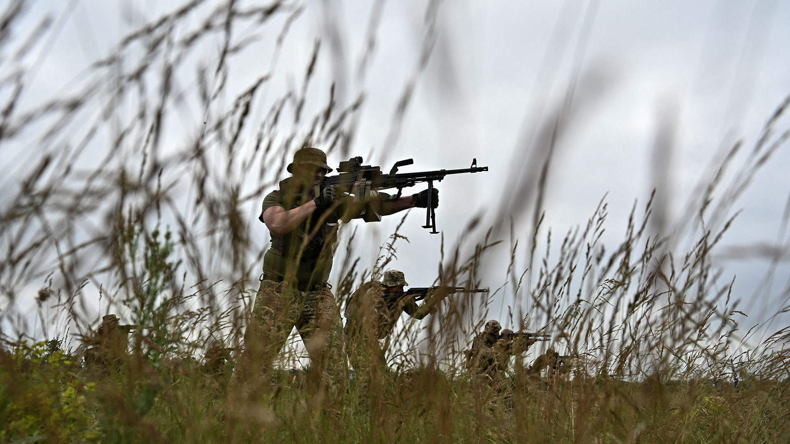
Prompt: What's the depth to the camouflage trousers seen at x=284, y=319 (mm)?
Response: 3999 mm

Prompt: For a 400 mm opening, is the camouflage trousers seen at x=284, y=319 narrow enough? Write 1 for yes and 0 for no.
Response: 0

